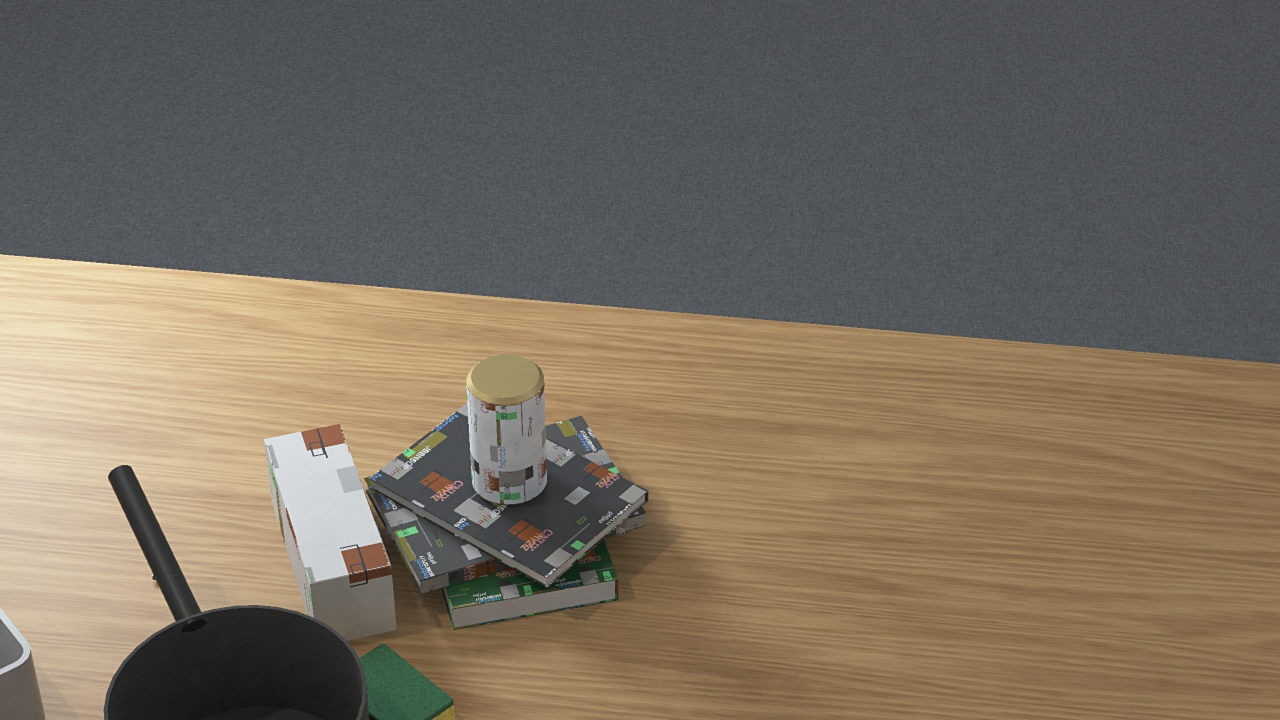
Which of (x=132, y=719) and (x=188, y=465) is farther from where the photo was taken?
(x=188, y=465)

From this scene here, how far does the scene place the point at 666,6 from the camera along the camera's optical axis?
4654mm

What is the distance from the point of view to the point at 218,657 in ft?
6.580

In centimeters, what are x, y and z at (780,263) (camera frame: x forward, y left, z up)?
(403.0, -22.8, 15.6)

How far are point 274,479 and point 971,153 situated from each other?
7.631ft

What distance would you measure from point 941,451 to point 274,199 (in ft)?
6.887

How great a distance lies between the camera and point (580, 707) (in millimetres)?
2052

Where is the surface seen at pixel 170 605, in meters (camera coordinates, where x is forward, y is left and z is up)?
(1.985, 0.375, -0.196)

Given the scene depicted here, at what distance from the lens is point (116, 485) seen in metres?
2.057

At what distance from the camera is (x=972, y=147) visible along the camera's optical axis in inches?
168.90

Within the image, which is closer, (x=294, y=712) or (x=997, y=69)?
(x=294, y=712)

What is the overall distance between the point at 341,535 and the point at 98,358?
43.6 centimetres

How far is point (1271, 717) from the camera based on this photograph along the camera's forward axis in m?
2.043

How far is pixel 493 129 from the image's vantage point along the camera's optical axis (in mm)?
4332

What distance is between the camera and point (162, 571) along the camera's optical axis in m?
2.000

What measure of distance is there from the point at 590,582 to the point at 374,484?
0.715 feet

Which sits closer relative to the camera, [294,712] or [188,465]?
[294,712]
